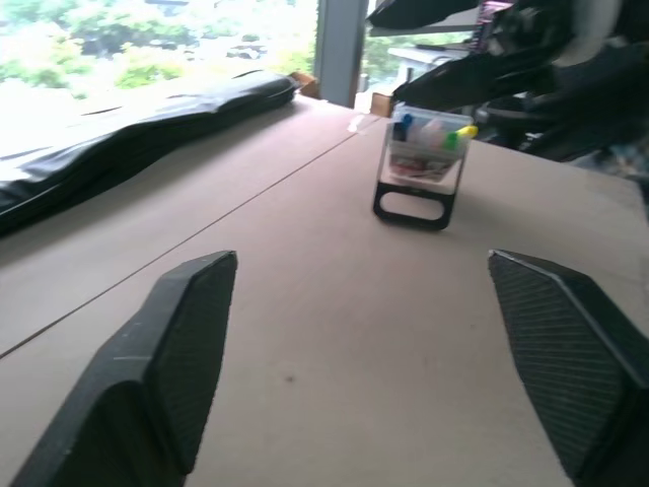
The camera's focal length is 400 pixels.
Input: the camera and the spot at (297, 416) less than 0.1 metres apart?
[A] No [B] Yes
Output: [A]
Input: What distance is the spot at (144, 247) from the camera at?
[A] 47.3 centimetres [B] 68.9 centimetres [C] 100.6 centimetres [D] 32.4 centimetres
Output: [D]
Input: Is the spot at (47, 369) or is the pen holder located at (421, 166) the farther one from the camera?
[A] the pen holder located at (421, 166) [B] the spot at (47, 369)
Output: [A]
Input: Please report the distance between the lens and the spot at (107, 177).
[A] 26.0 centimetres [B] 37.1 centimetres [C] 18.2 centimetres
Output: [B]
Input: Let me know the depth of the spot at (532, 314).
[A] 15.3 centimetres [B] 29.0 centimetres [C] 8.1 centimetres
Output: [C]
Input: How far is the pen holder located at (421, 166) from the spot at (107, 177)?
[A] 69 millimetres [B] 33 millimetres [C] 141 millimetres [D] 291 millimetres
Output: [D]
